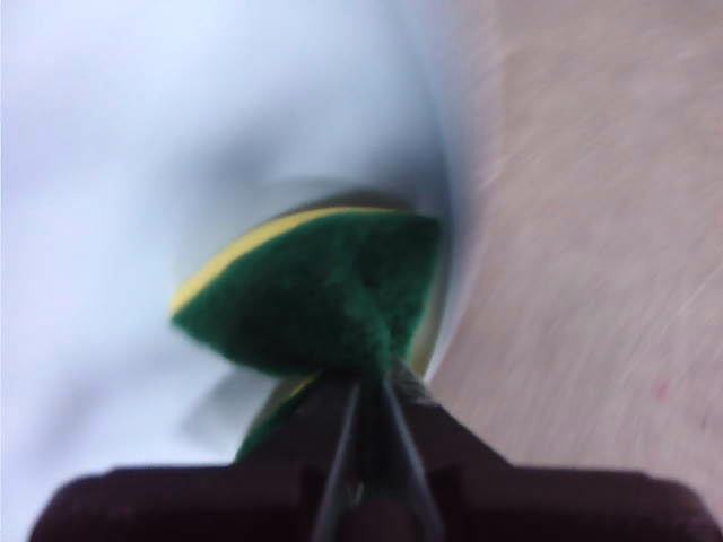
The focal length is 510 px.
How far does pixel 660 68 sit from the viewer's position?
31.0cm

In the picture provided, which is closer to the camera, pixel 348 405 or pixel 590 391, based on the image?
pixel 348 405

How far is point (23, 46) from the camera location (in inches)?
7.49

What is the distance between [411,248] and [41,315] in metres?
0.14

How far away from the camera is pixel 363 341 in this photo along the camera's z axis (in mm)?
123

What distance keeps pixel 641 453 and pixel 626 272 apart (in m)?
0.10

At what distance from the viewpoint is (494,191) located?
0.863ft

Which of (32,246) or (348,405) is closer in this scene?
(348,405)

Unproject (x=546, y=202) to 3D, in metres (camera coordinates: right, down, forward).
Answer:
(0.094, -0.036, 0.274)

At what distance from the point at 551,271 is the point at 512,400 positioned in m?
0.07

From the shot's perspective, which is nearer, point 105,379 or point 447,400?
point 105,379

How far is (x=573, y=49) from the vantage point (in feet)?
0.94

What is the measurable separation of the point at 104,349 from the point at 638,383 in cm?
27.0

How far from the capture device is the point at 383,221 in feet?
0.58

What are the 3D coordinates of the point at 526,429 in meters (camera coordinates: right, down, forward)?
(0.080, 0.082, 0.260)

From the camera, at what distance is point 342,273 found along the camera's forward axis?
0.14 metres

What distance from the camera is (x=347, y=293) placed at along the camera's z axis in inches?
5.38

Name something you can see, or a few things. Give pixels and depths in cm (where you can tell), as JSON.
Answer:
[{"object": "plate", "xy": [171, 136]}, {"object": "sponge", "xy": [311, 294], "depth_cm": 13.8}]
